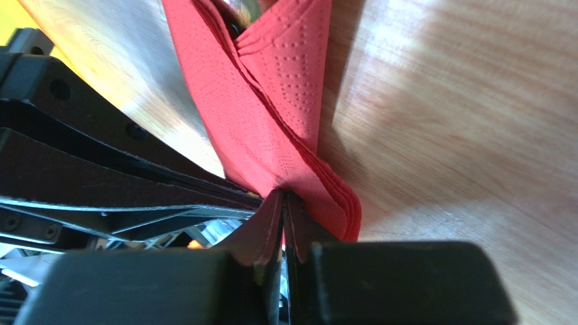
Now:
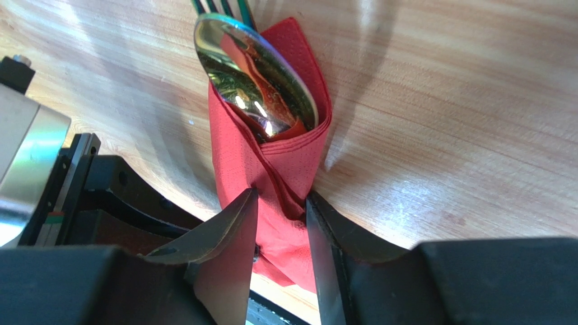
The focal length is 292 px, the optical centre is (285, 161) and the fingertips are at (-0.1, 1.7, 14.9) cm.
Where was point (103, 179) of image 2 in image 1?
[22, 86]
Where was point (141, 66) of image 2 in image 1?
out of view
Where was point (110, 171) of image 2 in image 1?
[34, 77]
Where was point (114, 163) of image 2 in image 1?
[41, 66]
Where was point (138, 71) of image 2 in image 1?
out of view
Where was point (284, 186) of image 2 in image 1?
[274, 113]
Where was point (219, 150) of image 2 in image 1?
[182, 53]
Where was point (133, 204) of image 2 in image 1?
[78, 127]
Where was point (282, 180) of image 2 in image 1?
[272, 104]
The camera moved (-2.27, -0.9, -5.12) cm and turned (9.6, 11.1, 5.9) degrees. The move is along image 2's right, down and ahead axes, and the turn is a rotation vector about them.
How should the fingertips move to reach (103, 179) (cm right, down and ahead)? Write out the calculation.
Same point in image 1: (22, 86)
Lens distortion: small
Without the rotation = (22, 86) rotated by (-9.6, -11.1, -5.9) degrees = (-100, 161)
Disparity in x = -100 - 103 = -203 px
Pixels from centre = -100 - 285 = -385 px
Depth = (focal length × move right - pixels from centre × move ahead) / disparity = (292 × (-2.27) - (-385) × (-5.12)) / (-203) = (-662.84 - 1971.2) / (-203) = -2634.04 / (-203) = 13.0 cm
Right of the camera = (x - centre x) × depth / focal length = (103 - 285) × 13.0 / 292 = -8.1 cm
Down from the camera = (y - centre y) × depth / focal length = (179 - 161) × 13.0 / 292 = 0.8 cm
From the fingertips = (right, down, depth) - fingertips = (-8.1, 0.8, 13.0) - (-0.1, 1.7, 14.9) = (-8.0, -0.9, -1.9) cm
Would the fingertips close on that exact spot? no
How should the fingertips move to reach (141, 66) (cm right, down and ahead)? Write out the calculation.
Same point in image 1: out of view, so can't triangulate
Estimated depth ≈ 14.6 cm
Right of the camera = (x - centre x) × depth / focal length = (141 - 285) × 14.6 / 292 = -7.2 cm
Down from the camera = (y - centre y) × depth / focal length = (66 - 161) × 14.6 / 292 = -4.8 cm
From the fingertips = (right, down, depth) - fingertips = (-7.2, -4.8, 14.6) - (-0.1, 1.7, 14.9) = (-7.1, -6.5, -0.3) cm
Would the fingertips close on that exact spot? no
